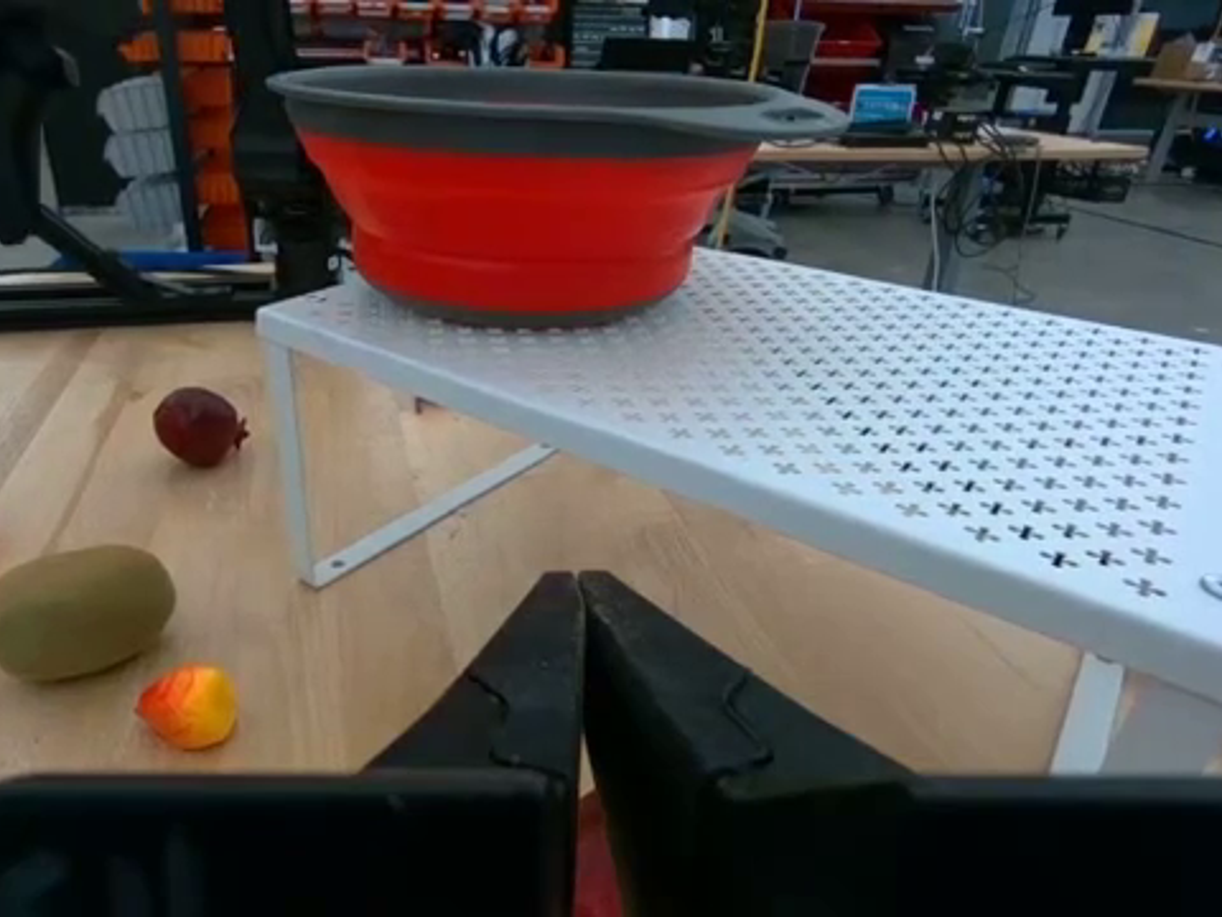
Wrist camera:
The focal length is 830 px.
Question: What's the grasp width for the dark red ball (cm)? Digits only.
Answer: 4.8

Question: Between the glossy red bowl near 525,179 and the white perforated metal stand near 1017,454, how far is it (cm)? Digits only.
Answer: 15.9

